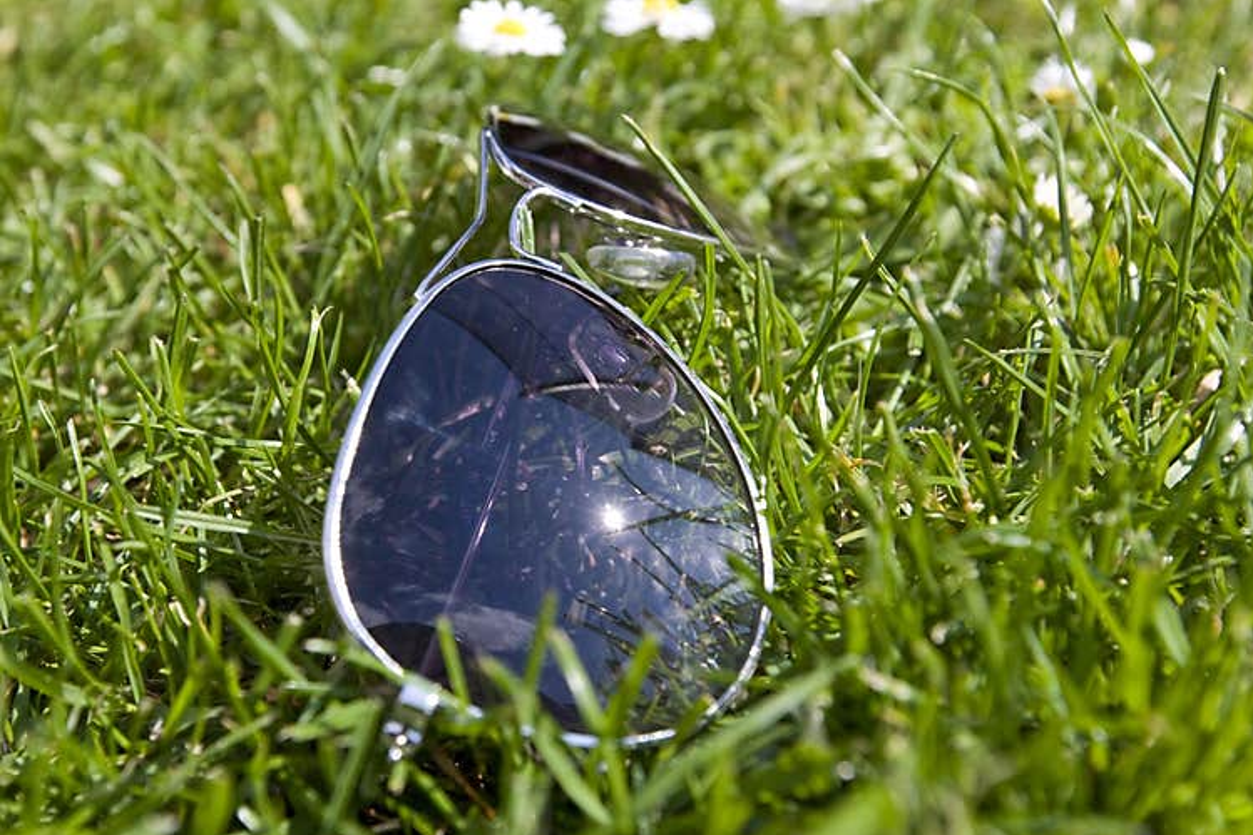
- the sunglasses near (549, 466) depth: 30.6 cm
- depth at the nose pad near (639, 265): 34.5 cm
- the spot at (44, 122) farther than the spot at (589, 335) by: 10.2 cm
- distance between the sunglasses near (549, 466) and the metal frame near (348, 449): 2.7 cm
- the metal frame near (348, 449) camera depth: 29.8 cm
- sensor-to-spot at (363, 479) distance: 29.8 cm
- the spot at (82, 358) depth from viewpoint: 36.1 cm
